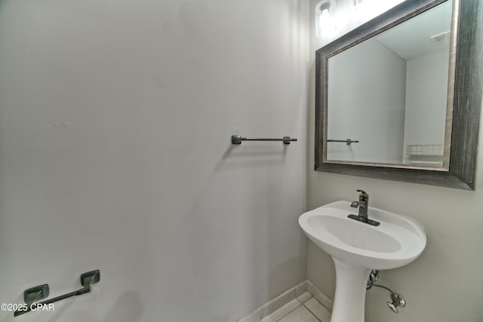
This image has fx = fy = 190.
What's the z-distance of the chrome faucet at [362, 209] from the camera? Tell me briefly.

81.2 centimetres.

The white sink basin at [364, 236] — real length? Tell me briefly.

About 48.9 centimetres, I think.

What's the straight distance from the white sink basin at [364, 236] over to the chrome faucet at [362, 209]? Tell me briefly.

Around 11.0 centimetres, point to point.

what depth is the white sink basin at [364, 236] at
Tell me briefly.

About 80.0 centimetres.

